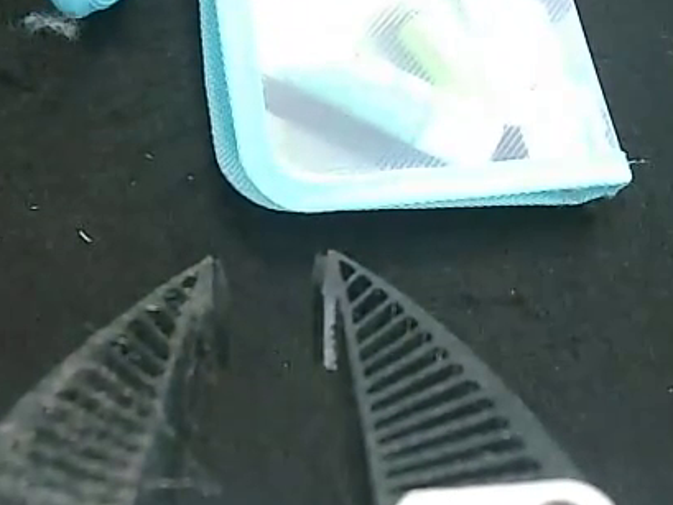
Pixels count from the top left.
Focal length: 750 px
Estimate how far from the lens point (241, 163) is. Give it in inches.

That's 9 inches.

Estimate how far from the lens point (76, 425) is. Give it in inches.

Approximately 4 inches.

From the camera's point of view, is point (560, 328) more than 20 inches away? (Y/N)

N

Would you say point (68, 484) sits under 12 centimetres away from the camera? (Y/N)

Y

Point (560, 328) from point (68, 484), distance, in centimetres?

Around 19 centimetres.

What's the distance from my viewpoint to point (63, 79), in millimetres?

Roughly 223 millimetres from the viewpoint.

